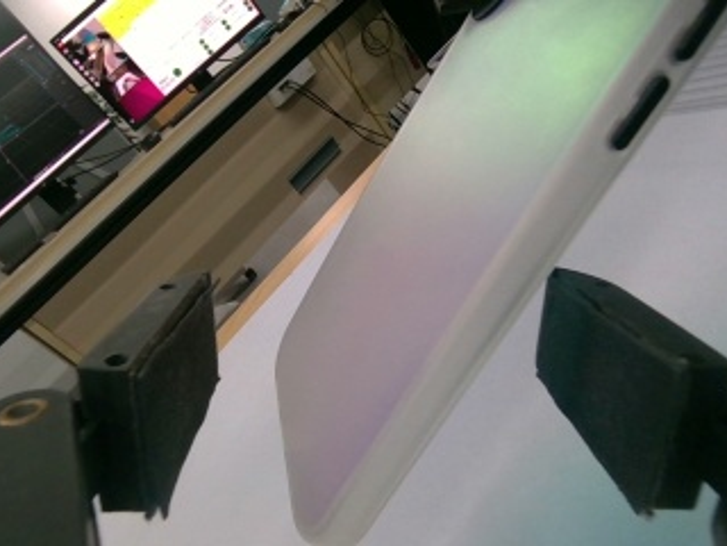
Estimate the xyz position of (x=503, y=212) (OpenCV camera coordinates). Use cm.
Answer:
(2.3, -1.0, 8.3)

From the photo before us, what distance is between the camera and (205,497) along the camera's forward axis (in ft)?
0.96

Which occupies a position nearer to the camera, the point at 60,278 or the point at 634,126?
the point at 634,126

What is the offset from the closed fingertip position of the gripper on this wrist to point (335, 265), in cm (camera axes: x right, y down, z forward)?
(-1.0, -1.0, 3.3)

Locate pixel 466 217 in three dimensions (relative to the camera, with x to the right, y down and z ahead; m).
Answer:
(0.019, -0.010, 0.092)

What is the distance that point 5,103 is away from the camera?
4.751 feet

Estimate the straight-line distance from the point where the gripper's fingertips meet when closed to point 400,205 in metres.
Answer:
0.03

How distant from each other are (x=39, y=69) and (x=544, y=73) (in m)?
1.85

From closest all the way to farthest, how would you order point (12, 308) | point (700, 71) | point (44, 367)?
point (700, 71)
point (12, 308)
point (44, 367)

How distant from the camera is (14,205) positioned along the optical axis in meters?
1.50

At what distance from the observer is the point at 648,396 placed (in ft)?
0.24

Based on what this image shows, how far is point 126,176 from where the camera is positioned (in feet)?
4.14

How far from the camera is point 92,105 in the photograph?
5.149ft

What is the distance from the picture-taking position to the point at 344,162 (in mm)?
1650

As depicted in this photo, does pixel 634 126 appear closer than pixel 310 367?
Yes

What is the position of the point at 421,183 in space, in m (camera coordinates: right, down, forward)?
(0.013, -0.021, 0.118)

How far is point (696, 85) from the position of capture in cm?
29.1

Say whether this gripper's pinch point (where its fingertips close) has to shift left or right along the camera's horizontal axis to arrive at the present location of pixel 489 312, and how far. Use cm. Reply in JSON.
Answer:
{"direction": "right", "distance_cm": 1.9}

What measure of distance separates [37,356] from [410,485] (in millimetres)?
1329

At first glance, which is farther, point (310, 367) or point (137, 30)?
point (137, 30)

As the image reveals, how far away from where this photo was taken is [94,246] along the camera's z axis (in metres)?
0.99

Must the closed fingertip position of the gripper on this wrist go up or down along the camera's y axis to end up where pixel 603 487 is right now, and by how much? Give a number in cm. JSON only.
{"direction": "down", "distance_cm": 6.3}

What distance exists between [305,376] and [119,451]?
6.5 centimetres

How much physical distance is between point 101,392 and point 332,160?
5.260ft

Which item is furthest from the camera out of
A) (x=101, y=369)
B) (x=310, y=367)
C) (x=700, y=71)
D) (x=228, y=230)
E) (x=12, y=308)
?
(x=228, y=230)

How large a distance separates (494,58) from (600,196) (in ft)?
0.17

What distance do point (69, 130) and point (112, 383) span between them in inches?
71.44
